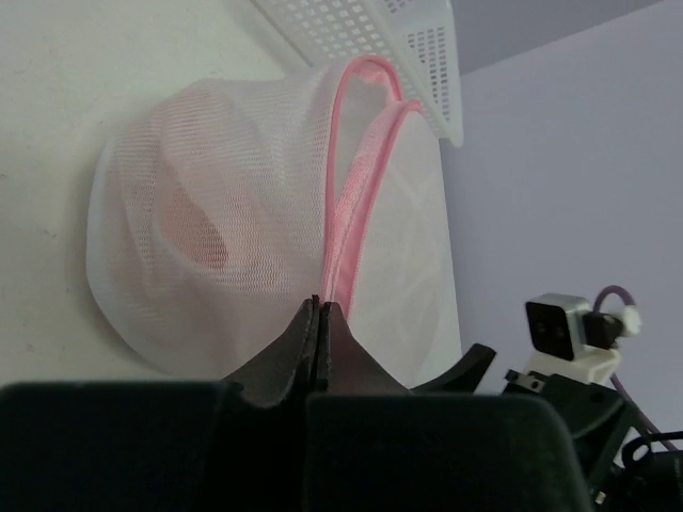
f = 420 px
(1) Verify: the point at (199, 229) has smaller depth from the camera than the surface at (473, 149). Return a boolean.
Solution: True
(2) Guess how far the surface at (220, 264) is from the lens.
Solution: 168 mm.
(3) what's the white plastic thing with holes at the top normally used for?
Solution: Holding or carrying items
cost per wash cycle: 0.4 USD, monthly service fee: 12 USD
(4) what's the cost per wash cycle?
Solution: 0.4 USD
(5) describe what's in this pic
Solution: A black gripper is at the pink-trimmed opening of a white mesh bag on a pale surface, with a white perforated plastic basket behind it and another camera-equipped black arm at the right.
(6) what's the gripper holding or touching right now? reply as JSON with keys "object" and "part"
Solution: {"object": "white mesh bag", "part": "pink trim"}
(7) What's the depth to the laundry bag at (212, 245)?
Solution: 171 mm.
